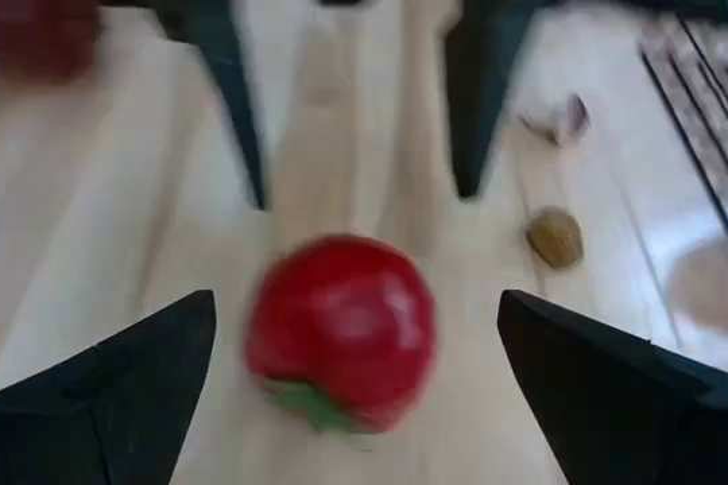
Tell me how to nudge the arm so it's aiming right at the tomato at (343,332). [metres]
left by 0.006m / down by 0.012m
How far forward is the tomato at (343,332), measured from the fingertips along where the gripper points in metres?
0.010m
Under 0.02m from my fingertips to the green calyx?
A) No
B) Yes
A)
